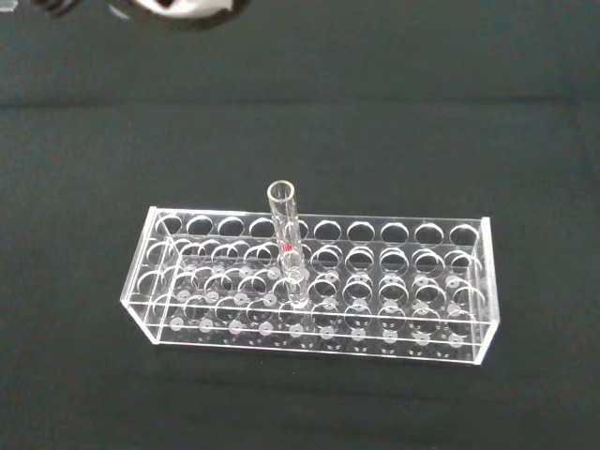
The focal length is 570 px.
Please tell me the depth of the tube as seen from the camera. I need it in millimetres. Return JSON. Answer: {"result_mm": 368}
